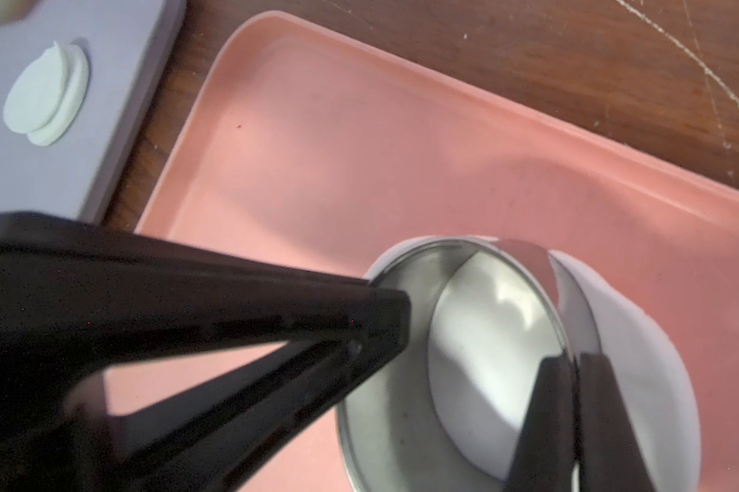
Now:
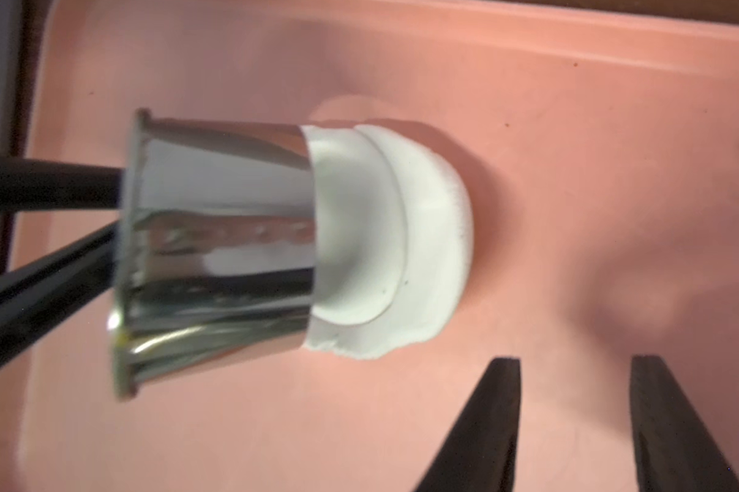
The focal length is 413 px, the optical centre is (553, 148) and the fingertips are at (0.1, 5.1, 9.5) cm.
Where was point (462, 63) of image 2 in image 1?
[697, 240]
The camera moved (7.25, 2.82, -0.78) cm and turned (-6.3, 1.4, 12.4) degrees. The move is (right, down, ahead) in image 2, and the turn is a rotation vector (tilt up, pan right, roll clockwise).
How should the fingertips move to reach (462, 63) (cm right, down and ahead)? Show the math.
Match in image 1: (697, 240)
Lens distortion: small
With the camera's turn undone = (697, 240) rotated by (6.3, -1.4, -12.4) degrees = (695, 162)
Shift in x = 695 - 462 = 233 px
Pixels from centre = 695 - 553 = 142 px
Depth = (focal length · move right - pixels from centre · move ahead) / shift = (413 · 7.25 - 142 · (-0.78)) / 233 = (2994.25 - (-110.76)) / 233 = 3105.01 / 233 = 13.3 cm
Right of the camera = (x - centre x) · depth / focal length = (462 - 553) · 13.3 / 413 = -2.9 cm
Down from the camera = (y - centre y) · depth / focal length = (63 - 148) · 13.3 / 413 = -2.7 cm
Offset = (right, down, depth) - fingertips = (-2.9, -2.7, 13.3) - (0.1, 5.1, 9.5) = (-3.0, -7.8, 3.8) cm
Between the fingers? no
